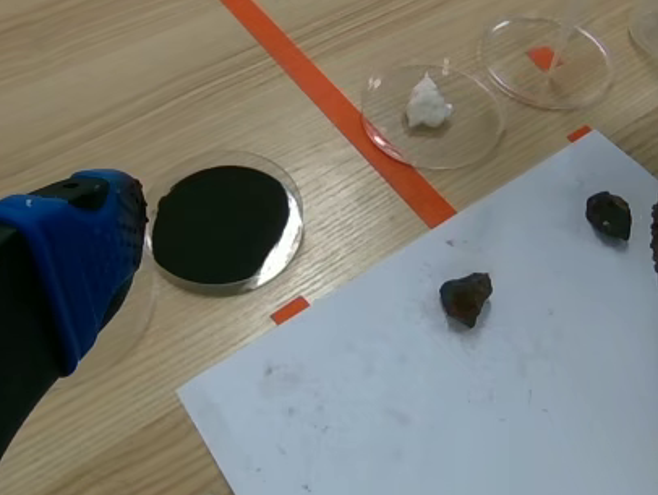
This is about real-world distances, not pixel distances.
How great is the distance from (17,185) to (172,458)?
0.188 meters

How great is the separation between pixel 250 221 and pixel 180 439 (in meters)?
0.120

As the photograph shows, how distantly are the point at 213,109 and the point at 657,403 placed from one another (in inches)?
11.79

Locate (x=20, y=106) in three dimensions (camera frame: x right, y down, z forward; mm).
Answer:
(-196, -90, 404)

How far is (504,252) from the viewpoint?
348mm

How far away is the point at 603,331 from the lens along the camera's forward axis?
0.324m

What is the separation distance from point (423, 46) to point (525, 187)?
13.4 centimetres

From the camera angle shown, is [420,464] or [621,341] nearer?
[420,464]

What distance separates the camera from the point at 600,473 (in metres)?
0.287

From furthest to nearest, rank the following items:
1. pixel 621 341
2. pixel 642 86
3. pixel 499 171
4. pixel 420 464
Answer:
pixel 642 86, pixel 499 171, pixel 621 341, pixel 420 464

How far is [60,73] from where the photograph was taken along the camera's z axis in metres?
0.420

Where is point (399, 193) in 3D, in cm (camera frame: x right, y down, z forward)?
(4.1, -3.1, 36.9)

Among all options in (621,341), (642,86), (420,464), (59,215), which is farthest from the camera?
(642,86)

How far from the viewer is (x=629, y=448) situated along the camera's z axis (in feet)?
0.962

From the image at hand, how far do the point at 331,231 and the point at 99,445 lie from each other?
155mm

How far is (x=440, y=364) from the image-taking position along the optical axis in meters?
0.314

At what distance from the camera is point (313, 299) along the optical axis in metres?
0.332

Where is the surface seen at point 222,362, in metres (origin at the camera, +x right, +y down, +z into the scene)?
(-0.051, 0.055, 0.314)

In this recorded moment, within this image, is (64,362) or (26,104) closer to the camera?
(64,362)

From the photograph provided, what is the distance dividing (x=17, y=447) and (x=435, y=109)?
11.25 inches

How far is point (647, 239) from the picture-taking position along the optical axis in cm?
34.8

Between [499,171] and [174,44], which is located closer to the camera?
[499,171]

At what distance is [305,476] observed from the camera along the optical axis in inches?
11.23
